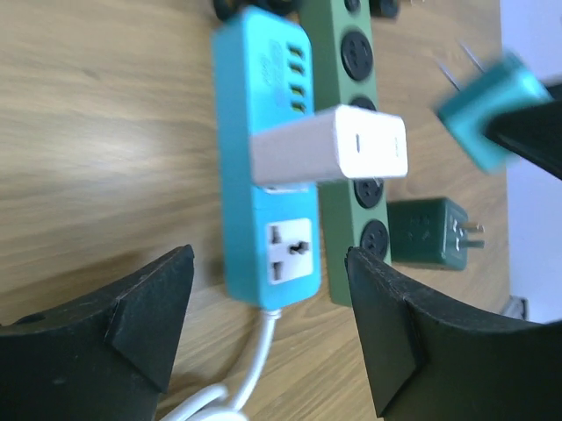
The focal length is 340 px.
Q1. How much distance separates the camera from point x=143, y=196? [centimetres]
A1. around 16.7 cm

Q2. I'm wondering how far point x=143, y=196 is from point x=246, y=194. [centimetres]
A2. around 5.1 cm

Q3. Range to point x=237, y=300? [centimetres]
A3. around 20.7 cm

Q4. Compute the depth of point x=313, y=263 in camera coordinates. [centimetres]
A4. around 20.7 cm

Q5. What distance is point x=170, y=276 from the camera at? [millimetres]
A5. around 123 mm

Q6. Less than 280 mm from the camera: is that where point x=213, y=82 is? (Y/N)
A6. Y

